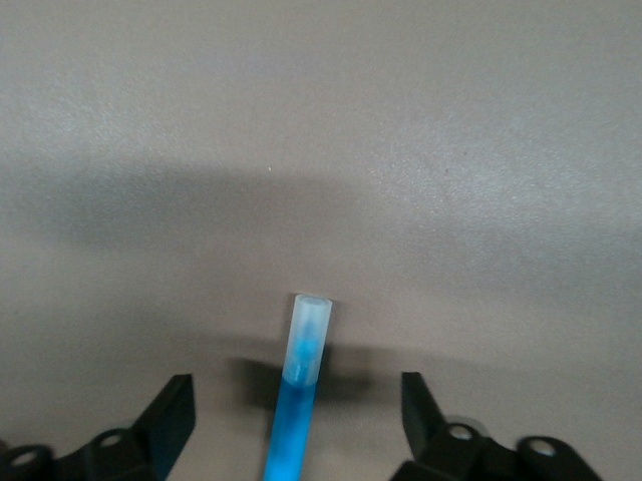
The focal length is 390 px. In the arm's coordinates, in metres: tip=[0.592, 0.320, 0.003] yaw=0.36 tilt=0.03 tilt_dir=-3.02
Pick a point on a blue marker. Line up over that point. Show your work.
Blue marker: pixel (299, 392)
Where the gripper would land: (297, 383)
Offset right in the picture ≈ 0.002 m
Offset up in the picture ≈ -0.002 m
Picture right, in the arm's axes = (cos(yaw), sin(yaw)) = (cos(0.36), sin(0.36)) = (0.936, 0.352)
Picture up, in the arm's axes = (-sin(yaw), cos(yaw)) = (-0.352, 0.936)
Move = offset right × picture right + offset up × picture up = 0.002 × (0.936, 0.352) + (-0.002) × (-0.352, 0.936) = (0.003, -0.001) m
New position = tip + move = (0.592, 0.320) + (0.003, -0.001) = (0.595, 0.319) m
Distance to move = √(0.003² + (-0.001)²) = 0.003 m
Already lined up (within 0.02 m)? 0.003 < 0.02, so yes
